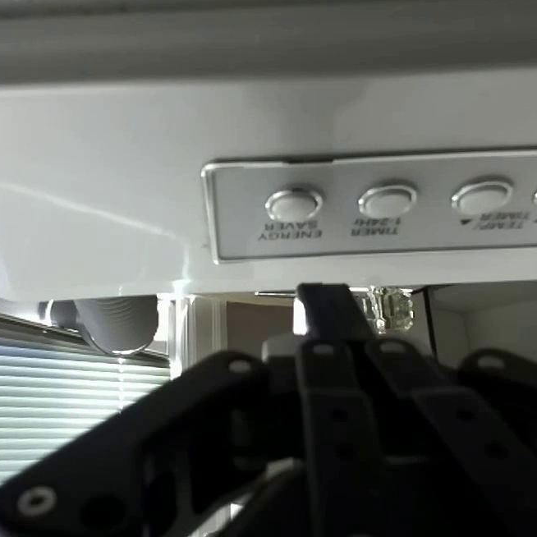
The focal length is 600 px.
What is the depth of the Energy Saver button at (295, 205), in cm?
16.6
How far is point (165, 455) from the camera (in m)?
0.097
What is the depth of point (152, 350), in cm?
129.5
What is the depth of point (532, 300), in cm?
151.8
